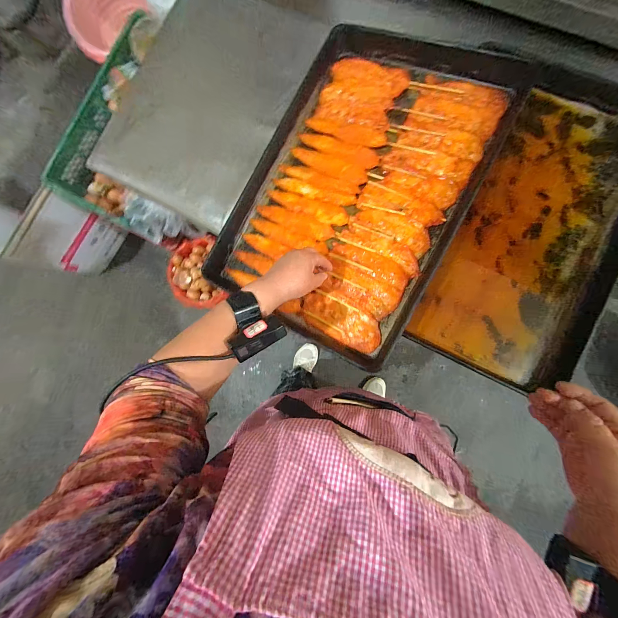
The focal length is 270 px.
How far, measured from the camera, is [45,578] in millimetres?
137

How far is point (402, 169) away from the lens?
0.52 metres

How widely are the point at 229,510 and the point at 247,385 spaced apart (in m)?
1.16

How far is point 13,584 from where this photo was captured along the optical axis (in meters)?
0.14

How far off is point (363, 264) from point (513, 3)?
92.0 cm

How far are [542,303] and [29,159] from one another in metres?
2.69

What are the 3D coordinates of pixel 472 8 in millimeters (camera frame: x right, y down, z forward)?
(474, -870, 787)

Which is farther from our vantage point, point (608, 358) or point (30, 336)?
point (30, 336)

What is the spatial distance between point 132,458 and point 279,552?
13.1 cm

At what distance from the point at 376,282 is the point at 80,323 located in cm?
160.7

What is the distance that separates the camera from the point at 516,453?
3.895 feet

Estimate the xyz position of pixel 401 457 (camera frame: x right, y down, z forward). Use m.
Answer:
(0.081, 0.130, 0.238)

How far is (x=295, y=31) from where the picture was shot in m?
0.68

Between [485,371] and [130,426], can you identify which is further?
[485,371]

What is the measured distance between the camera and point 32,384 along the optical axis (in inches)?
59.14

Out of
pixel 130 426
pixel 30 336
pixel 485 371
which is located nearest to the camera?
pixel 130 426

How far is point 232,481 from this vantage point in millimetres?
200

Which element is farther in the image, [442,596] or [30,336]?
[30,336]

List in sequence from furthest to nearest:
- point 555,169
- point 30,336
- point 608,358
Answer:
1. point 30,336
2. point 608,358
3. point 555,169

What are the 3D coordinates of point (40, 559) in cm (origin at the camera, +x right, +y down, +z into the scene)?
(-14.2, 13.2, 14.4)

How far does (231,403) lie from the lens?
1272mm

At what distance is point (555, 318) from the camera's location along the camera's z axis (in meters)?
0.51

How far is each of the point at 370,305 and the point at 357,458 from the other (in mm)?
304
